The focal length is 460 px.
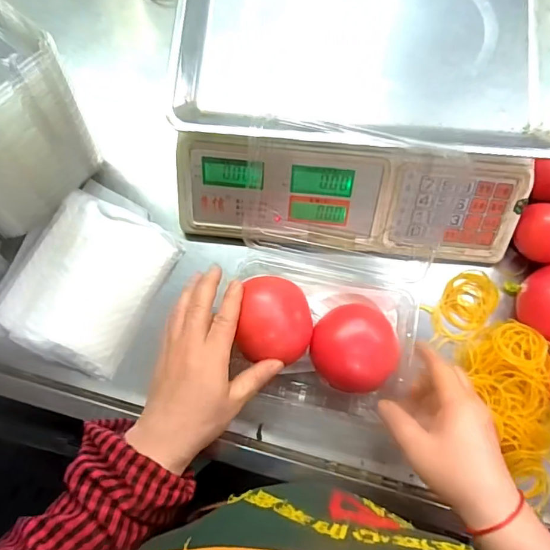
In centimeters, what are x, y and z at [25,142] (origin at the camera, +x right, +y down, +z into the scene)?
(-20.7, -11.0, 38.0)

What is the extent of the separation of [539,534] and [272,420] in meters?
0.235

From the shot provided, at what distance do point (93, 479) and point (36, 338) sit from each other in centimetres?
18.4

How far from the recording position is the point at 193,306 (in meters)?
0.393

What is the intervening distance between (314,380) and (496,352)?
0.570 feet

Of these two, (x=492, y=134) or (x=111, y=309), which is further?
(x=111, y=309)

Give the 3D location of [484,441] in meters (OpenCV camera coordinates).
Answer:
(0.152, 0.121, 0.329)

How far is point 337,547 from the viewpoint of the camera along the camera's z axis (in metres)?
0.239

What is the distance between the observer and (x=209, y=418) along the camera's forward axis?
1.169 ft

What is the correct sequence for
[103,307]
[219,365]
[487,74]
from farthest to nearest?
[103,307] → [487,74] → [219,365]

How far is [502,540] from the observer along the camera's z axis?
0.980 feet

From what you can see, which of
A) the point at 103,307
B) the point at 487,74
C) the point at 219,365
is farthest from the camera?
the point at 103,307

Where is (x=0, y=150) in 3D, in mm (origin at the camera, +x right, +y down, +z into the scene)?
(-217, -99, 363)

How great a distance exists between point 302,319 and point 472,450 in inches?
6.73

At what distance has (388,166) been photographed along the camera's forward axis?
0.414m

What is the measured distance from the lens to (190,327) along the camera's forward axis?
0.385 meters

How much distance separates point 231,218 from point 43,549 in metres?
0.310

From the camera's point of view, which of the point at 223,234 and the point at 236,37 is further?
the point at 223,234

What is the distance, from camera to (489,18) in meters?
0.413

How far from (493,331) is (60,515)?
406 mm

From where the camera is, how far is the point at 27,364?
46.7cm

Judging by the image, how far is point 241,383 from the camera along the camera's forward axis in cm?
38.3
